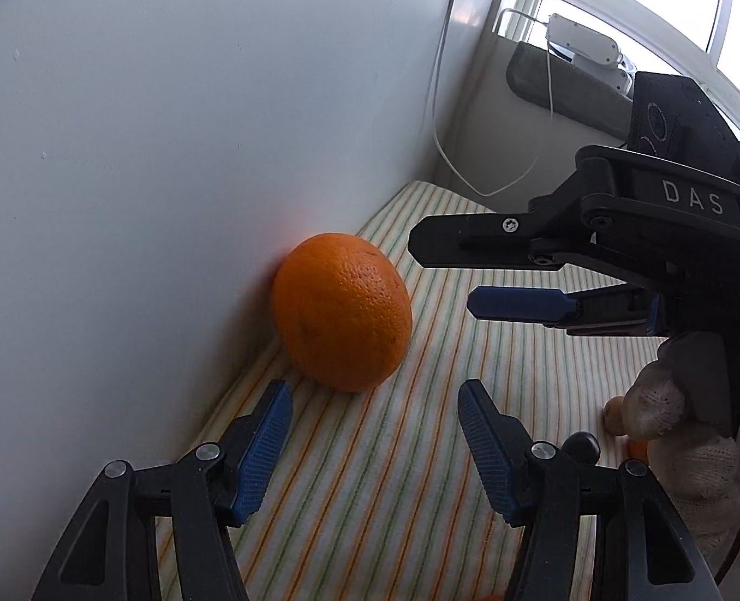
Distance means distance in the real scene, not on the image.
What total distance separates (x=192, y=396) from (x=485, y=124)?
475 mm

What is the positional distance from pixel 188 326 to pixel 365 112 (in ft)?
0.44

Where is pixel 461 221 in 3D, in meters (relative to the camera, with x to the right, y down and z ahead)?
(0.030, -0.026, 0.106)

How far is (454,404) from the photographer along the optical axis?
167mm

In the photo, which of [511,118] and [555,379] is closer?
[555,379]

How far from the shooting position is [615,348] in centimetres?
22.4

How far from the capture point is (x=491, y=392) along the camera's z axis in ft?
0.58

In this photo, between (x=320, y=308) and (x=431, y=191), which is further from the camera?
(x=431, y=191)

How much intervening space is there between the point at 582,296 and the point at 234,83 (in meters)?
0.17

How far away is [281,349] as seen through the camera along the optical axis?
173mm

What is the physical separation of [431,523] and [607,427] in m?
0.14

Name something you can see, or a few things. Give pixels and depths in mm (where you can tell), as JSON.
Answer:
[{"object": "large orange", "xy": [342, 311], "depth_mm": 126}, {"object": "striped cloth", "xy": [382, 482], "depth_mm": 131}, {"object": "window", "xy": [682, 2]}, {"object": "white wall", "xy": [137, 182], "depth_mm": 59}]

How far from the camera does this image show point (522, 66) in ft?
1.09

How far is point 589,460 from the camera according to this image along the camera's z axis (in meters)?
0.14

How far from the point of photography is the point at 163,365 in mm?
96

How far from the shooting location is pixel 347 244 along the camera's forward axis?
0.14 m

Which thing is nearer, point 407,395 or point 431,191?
point 407,395

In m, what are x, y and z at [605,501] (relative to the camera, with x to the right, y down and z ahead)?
(0.057, 0.049, 0.055)
